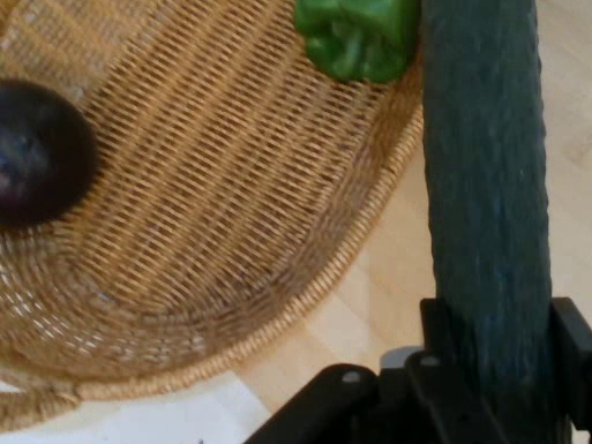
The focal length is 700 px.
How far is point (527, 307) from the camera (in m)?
0.163
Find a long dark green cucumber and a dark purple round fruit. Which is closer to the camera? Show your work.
Long dark green cucumber: at (484, 162), depth ≈ 16.6 cm
Dark purple round fruit: at (40, 168), depth ≈ 36.1 cm
Comparison: 16.6 < 36.1
Answer: long dark green cucumber
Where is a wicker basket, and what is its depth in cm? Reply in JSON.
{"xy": [207, 220], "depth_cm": 40.2}
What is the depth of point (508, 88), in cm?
16.7
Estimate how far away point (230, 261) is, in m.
0.389
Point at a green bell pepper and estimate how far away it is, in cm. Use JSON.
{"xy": [359, 7], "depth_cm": 35.8}
